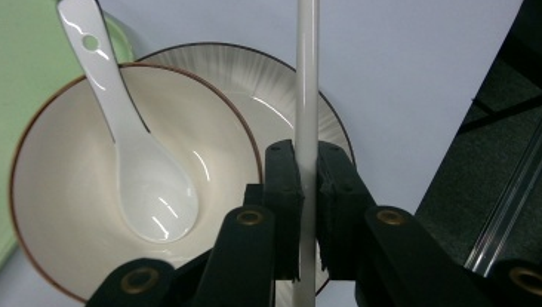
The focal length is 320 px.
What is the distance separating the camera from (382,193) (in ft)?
0.780

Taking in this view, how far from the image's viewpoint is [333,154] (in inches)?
3.80

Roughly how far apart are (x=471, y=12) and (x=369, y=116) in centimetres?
12.8

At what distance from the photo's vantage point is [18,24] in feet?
0.696

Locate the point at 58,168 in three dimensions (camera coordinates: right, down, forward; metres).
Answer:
(-0.106, 0.007, 0.162)

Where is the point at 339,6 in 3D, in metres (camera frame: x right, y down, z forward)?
(0.053, -0.113, 0.245)

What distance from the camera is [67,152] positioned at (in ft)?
0.534

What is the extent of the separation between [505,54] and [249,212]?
26.82 inches

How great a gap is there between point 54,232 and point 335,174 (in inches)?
5.76

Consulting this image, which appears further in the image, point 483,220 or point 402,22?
point 483,220

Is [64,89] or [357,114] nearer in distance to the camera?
[64,89]

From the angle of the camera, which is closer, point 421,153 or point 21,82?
point 21,82

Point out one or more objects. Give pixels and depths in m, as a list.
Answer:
- cream bowl [57, 215]: 0.162 m
- plate [288, 110]: 0.220 m
- white spoon [128, 149]: 0.171 m
- white chopstick [305, 82]: 0.095 m

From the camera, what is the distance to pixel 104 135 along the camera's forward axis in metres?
0.173

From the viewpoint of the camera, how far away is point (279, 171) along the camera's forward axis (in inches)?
3.49

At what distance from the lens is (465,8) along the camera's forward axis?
259 millimetres

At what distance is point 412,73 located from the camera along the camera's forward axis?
24.8 centimetres

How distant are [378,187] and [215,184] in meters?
0.120
